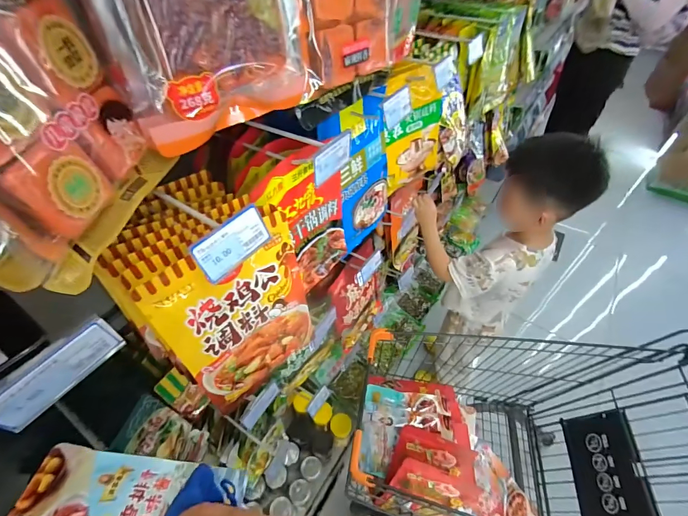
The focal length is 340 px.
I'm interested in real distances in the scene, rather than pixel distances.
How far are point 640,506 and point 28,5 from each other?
114.2 centimetres

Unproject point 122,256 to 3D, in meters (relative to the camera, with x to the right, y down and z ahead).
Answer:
(-0.230, -0.002, 0.347)

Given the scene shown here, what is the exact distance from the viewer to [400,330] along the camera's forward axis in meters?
1.51

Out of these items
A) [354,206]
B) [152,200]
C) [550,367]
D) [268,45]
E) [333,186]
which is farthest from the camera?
[550,367]

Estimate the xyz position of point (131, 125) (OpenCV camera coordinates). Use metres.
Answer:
(-0.184, -0.115, 0.291)

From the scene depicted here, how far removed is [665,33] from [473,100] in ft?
4.45

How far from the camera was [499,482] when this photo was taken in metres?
0.88

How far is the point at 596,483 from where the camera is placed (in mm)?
762

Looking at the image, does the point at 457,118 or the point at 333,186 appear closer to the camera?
the point at 333,186

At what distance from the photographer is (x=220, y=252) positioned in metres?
0.31

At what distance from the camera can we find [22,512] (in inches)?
12.51

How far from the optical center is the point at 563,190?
71.5cm

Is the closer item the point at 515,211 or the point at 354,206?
the point at 354,206

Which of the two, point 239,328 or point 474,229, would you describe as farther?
point 474,229

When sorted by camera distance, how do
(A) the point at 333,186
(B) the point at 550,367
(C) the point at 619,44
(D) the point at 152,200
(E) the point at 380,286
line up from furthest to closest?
(C) the point at 619,44
(E) the point at 380,286
(B) the point at 550,367
(A) the point at 333,186
(D) the point at 152,200

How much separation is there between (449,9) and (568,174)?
0.80 m

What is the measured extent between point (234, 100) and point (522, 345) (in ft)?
3.36

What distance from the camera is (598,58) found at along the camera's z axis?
1.81 meters

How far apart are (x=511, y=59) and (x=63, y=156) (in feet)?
4.96

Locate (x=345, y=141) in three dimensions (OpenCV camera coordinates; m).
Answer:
(0.002, -0.146, 0.421)

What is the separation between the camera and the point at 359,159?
612mm

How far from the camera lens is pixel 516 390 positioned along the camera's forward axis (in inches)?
38.69

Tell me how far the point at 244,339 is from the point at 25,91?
314mm
